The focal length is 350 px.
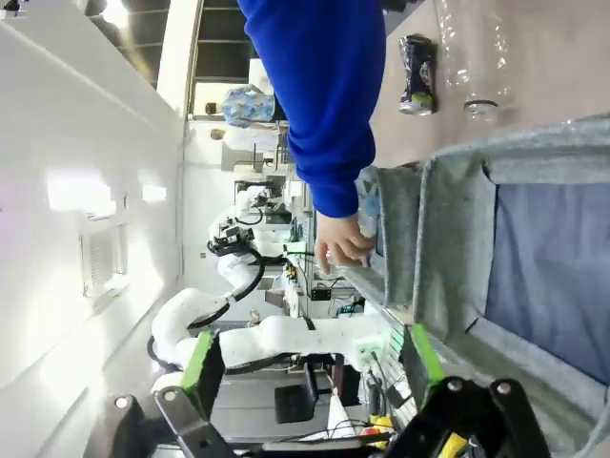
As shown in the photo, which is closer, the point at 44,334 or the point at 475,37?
the point at 475,37

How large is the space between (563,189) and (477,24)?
26.7cm

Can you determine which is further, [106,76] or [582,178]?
[106,76]

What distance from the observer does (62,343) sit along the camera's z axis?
2051mm

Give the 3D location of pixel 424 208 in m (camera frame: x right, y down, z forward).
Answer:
(0.138, -0.031, 0.382)

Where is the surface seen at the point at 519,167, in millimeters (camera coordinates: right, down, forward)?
(225, -71, 307)

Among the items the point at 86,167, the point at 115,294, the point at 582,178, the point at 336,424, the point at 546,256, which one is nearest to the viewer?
the point at 582,178

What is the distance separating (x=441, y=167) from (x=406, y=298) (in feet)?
0.71

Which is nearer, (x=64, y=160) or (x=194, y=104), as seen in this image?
(x=64, y=160)

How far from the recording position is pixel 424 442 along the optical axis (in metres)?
0.08

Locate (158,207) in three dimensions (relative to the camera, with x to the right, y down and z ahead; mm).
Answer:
(-2059, -383, 4504)

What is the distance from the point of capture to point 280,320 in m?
1.00

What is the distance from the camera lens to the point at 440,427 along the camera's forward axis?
8.0 centimetres

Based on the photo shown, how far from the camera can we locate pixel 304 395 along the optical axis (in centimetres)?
306.9

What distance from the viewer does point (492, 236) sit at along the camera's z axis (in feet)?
1.19

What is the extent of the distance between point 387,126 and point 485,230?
402 mm

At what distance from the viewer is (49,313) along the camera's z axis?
1938 mm

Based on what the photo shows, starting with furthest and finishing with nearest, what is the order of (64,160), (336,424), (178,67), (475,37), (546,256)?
(178,67) → (64,160) → (336,424) → (475,37) → (546,256)

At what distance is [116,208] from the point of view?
3185mm

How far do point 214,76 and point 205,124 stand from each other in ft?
2.76

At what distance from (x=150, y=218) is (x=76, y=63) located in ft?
7.87

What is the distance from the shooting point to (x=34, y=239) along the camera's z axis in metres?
1.83

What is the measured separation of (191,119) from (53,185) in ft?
11.87
